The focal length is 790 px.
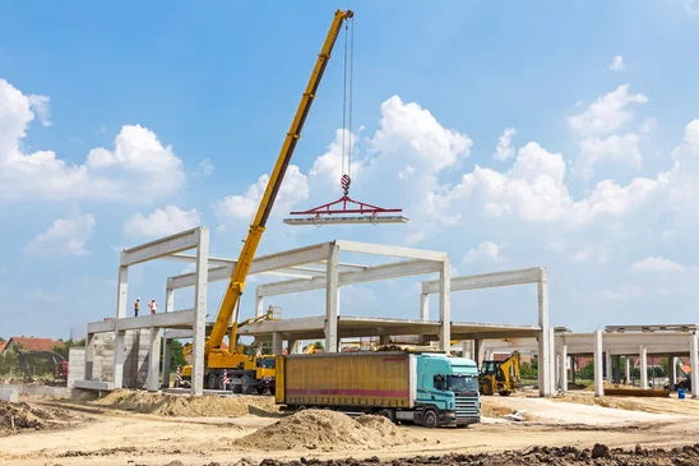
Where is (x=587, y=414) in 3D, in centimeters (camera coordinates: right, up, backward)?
(1150, -876, -3832)

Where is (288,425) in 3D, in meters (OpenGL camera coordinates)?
(-1.69, -5.38, -22.21)

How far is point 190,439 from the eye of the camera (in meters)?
23.9

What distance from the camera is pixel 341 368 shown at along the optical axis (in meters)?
30.4

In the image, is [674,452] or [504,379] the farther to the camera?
[504,379]

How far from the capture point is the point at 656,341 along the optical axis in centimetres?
5878

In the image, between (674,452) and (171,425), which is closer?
(674,452)

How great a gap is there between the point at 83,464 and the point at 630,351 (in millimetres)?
55302

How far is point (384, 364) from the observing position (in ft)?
94.4

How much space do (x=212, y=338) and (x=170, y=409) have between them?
6.85 metres

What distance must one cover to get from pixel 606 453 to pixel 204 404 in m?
21.7

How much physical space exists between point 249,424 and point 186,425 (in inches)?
91.1

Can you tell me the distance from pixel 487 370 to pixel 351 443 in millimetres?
27108

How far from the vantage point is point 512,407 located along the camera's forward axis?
38001 mm

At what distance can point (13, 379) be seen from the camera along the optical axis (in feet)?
235

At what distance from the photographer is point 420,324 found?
4549cm

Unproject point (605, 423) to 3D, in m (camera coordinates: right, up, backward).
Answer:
(11.25, -8.37, -34.89)

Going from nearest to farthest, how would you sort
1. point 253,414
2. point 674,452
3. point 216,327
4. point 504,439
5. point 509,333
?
point 674,452 < point 504,439 < point 253,414 < point 216,327 < point 509,333

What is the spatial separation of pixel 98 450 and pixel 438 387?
39.0 feet

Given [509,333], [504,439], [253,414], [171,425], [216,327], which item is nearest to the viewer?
[504,439]

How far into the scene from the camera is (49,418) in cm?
3153

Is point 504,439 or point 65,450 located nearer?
point 65,450

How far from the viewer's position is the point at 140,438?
24.7m
